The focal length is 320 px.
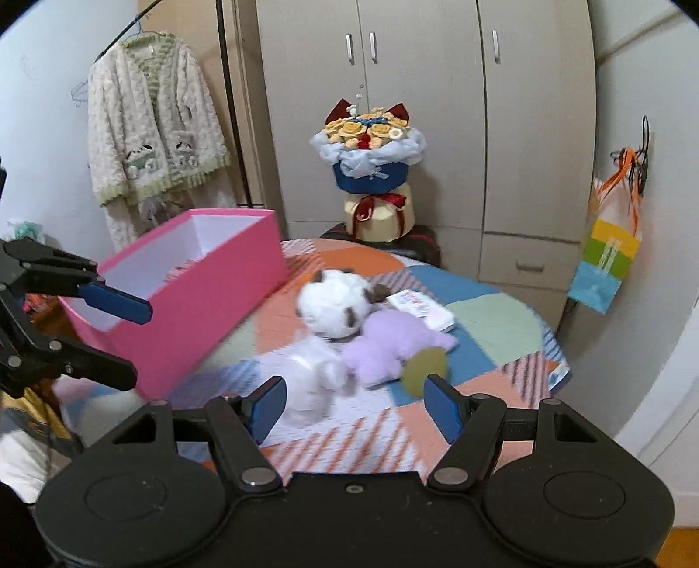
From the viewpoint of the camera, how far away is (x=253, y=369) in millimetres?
342

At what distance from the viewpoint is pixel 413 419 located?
0.276 metres

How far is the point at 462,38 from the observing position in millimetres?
632

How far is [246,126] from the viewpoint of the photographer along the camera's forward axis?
1100mm

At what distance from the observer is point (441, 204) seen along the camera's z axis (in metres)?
0.958

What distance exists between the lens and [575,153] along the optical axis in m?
0.709

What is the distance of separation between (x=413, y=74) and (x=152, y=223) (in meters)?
1.392

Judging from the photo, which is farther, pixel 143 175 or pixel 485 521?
pixel 143 175

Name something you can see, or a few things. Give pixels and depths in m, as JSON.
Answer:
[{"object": "flower bouquet", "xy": [368, 144], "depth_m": 0.681}, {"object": "white plush", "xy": [337, 306], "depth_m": 0.331}, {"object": "cardigan", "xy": [153, 127], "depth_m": 0.845}]

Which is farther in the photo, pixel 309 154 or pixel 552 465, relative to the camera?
pixel 309 154

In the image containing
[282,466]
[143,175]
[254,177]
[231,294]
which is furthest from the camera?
[254,177]

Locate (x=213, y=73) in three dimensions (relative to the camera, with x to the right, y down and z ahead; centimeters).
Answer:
(-56.7, -95.7, 97.6)

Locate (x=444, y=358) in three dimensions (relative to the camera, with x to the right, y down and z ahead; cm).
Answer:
(8.2, 4.5, 28.0)

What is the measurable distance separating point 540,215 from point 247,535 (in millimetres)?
1066

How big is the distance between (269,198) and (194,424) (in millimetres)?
1352

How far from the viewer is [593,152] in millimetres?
682

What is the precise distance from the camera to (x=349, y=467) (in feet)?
0.797

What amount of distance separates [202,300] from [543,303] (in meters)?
1.092
